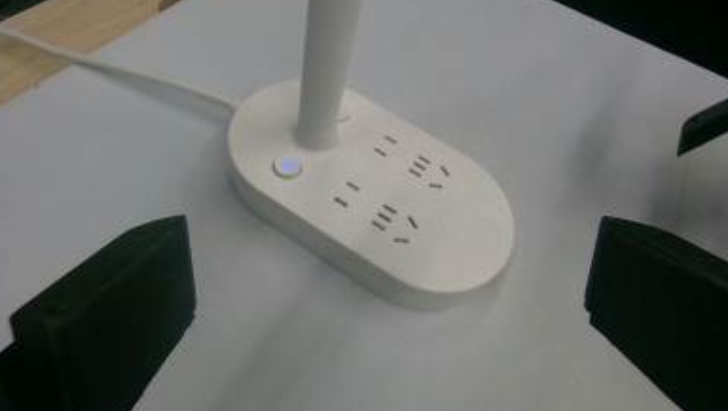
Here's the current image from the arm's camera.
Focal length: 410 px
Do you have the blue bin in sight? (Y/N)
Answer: N
